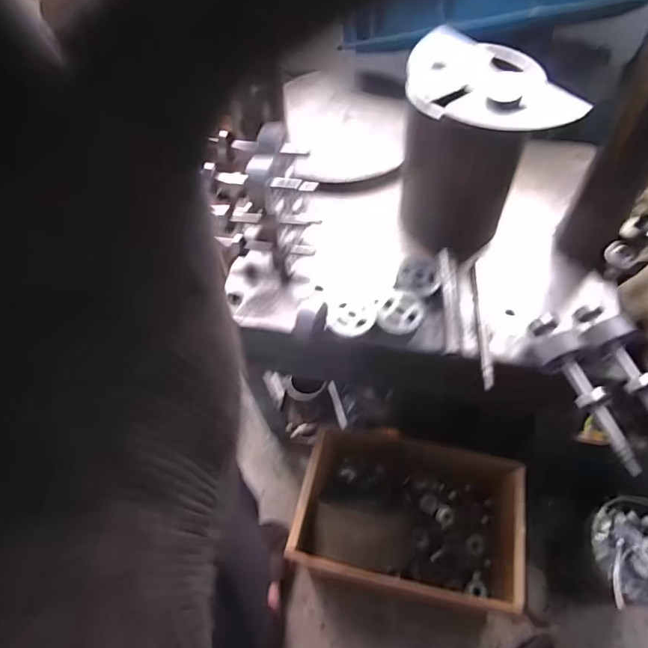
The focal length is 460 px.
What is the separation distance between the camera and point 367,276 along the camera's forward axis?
0.604m

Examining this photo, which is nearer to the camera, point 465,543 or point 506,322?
point 506,322

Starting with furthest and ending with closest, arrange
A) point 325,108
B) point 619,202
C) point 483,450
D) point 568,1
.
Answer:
point 483,450, point 325,108, point 568,1, point 619,202

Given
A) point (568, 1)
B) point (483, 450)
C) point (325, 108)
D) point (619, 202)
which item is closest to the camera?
point (619, 202)

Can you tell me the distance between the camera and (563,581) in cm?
74.8

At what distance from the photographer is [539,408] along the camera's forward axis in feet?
2.550

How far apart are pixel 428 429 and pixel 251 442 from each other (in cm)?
34.1

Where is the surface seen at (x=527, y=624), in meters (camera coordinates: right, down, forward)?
(0.329, 0.482, 0.730)

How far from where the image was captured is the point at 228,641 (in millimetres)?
404

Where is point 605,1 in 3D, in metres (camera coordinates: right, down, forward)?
(0.361, -0.413, 0.559)

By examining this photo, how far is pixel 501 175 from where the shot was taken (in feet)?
1.667

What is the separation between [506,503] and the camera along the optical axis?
2.131 feet

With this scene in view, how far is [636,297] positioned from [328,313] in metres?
0.404

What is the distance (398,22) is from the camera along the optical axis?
0.631 meters

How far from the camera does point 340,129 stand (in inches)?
27.05

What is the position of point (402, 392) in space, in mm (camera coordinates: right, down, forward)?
(155, 134, 900)

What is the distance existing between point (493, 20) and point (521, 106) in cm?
31.1

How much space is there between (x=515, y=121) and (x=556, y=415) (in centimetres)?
54.1

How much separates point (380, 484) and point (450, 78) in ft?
2.056

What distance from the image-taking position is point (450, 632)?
736 millimetres

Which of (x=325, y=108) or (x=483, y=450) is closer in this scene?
(x=325, y=108)

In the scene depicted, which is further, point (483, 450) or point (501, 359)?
point (483, 450)

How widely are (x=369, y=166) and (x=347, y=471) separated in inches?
20.81
